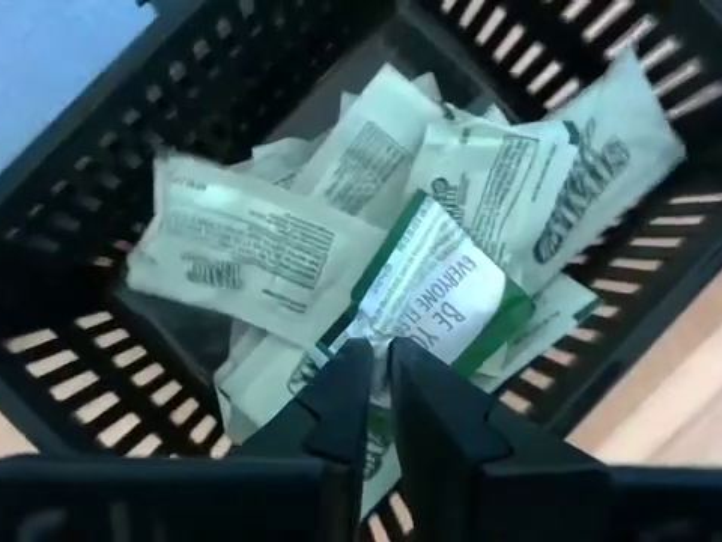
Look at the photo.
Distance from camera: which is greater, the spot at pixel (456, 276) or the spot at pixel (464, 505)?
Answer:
the spot at pixel (456, 276)
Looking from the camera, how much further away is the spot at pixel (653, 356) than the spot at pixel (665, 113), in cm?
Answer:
3.3 cm
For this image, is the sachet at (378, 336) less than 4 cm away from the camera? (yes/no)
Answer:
no
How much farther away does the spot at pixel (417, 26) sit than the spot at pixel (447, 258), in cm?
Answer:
4.4 cm
